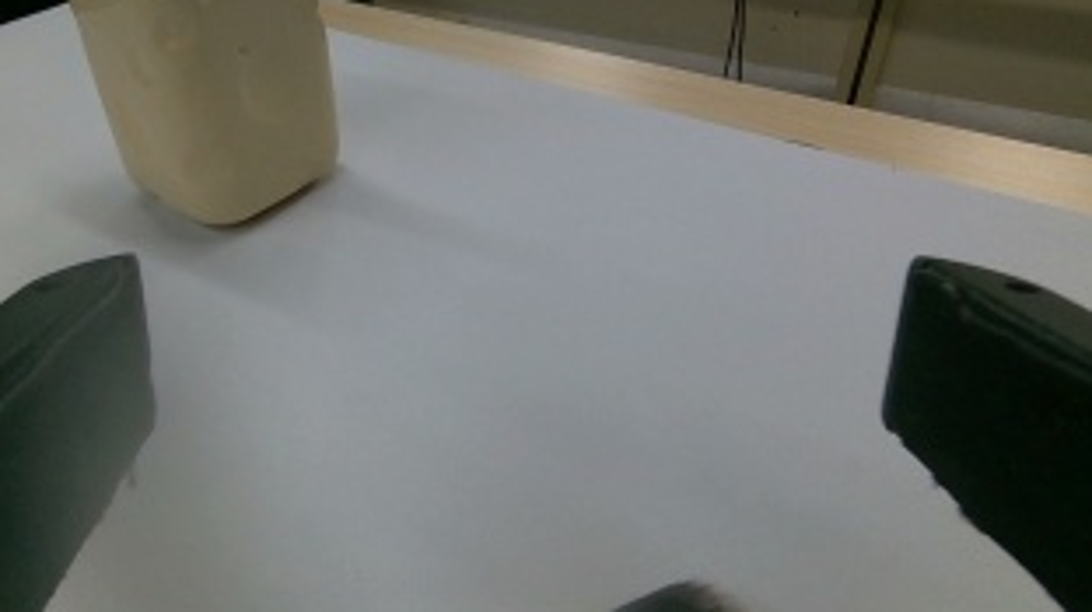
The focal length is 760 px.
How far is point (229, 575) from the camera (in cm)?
19.9
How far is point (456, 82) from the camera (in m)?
0.443
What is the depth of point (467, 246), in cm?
31.2
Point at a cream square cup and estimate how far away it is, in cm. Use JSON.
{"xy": [194, 1], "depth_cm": 27.0}
